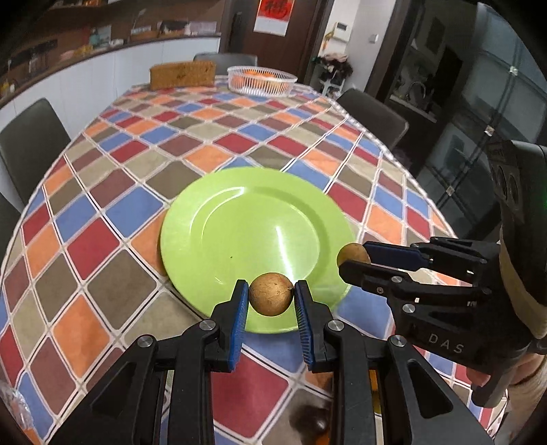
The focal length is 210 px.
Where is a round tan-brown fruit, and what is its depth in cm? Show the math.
Position in the image: (270, 291)
Opposite edges: (269, 316), (272, 272)
Apparent span = sqrt((272 - 269)^2 + (316 - 272)^2) = 44 px
True span: about 2.6 cm
Depth = focal length * true span / apparent span = 210 * 2.6 / 44 = 12.4 cm
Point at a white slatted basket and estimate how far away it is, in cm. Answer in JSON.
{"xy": [253, 84], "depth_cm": 59.2}
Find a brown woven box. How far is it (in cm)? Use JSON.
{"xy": [198, 73], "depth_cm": 58.5}
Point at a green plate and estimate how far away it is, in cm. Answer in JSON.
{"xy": [245, 223], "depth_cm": 25.0}
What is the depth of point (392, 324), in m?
0.203
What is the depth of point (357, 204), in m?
0.326
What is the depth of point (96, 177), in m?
0.258
